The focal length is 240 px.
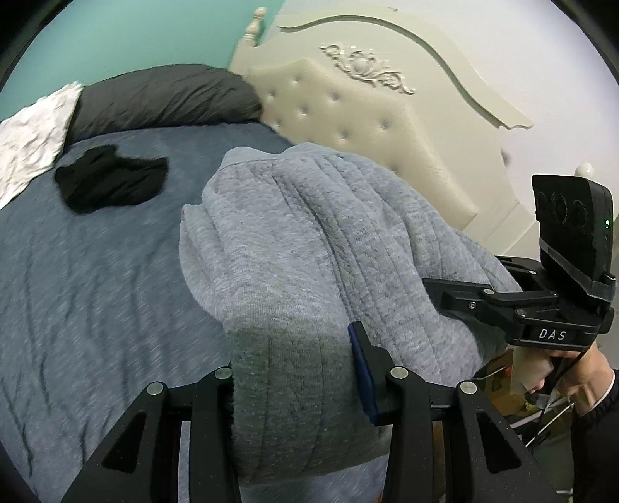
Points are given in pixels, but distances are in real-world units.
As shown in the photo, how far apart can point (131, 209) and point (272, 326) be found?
1.598 ft

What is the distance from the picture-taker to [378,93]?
543 mm

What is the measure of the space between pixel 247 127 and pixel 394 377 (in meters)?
0.950

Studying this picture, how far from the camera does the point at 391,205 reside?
155mm

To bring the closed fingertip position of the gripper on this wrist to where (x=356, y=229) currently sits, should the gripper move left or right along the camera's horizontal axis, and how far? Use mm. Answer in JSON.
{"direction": "right", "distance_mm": 25}

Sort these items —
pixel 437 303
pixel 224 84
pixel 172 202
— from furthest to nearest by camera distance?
pixel 224 84 > pixel 172 202 > pixel 437 303

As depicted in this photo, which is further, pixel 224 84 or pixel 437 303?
pixel 224 84

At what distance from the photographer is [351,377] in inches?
3.59

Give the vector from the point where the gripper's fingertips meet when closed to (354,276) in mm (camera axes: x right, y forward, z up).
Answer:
(23, -9, 28)

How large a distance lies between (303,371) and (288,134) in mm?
896

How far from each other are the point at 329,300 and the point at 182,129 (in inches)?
34.05

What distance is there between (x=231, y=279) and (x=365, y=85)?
2.420 ft

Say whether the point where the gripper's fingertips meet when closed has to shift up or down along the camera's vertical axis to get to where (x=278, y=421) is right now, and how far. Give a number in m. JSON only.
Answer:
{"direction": "down", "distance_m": 0.022}

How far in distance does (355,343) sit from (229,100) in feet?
3.020

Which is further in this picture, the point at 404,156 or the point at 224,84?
the point at 224,84

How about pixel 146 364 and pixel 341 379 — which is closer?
pixel 341 379

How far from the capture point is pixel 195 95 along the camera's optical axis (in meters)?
0.600

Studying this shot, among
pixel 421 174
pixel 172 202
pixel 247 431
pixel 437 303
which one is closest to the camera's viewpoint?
pixel 247 431

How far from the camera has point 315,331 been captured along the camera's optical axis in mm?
97

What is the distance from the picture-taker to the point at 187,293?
34.3 centimetres

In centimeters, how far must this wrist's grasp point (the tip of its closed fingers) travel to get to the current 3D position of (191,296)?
28.5

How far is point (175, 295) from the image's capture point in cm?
33.2

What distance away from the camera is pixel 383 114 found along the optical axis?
1.832 feet

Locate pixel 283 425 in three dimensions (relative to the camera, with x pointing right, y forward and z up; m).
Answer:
(-0.010, 0.072, -0.059)

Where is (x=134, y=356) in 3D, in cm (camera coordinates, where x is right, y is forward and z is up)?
(-24.4, 24.4, -12.9)

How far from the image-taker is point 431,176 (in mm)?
545

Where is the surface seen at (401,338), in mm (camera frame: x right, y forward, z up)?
(48, 114, -39)
